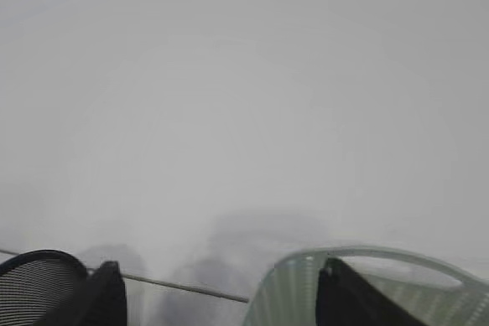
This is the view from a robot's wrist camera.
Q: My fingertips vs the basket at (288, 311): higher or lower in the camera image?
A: Higher.
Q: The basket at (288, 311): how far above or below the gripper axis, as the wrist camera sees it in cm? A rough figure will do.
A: down: 12
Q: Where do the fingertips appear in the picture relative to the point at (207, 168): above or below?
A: Below.
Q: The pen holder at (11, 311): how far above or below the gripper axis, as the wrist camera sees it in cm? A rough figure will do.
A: down: 12
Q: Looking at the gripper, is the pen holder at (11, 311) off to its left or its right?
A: left
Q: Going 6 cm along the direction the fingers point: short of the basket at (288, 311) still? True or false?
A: True.
